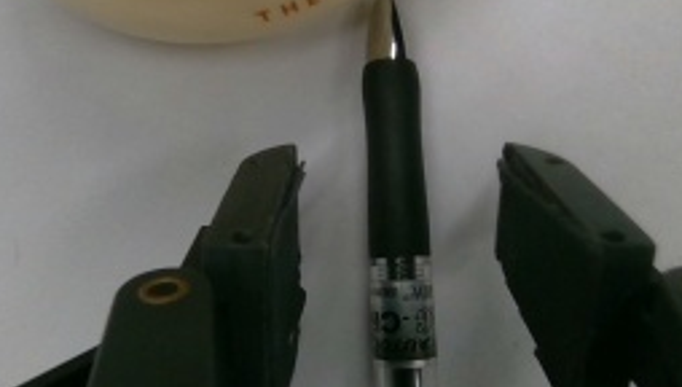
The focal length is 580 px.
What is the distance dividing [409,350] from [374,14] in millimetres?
67

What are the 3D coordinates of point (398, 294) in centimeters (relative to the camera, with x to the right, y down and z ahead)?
(1.1, 1.8, 10.8)

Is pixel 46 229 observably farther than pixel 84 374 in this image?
Yes

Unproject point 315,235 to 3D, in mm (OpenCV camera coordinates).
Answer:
(-5, 8, 120)

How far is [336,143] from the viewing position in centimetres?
12.2

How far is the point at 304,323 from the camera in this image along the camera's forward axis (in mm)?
117

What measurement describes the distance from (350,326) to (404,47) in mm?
58

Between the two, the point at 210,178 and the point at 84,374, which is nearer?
the point at 84,374

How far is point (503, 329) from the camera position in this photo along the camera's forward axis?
0.117 m

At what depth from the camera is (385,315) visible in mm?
109

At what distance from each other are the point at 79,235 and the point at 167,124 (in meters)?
0.029

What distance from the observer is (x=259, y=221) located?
0.076 meters

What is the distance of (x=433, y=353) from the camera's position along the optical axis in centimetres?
11.0

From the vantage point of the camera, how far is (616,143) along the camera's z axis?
0.400ft

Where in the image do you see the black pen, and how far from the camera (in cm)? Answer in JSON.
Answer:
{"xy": [396, 170], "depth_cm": 11.3}

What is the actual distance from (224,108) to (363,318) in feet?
0.171

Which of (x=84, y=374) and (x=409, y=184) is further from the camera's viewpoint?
(x=409, y=184)

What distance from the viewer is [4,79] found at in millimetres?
123
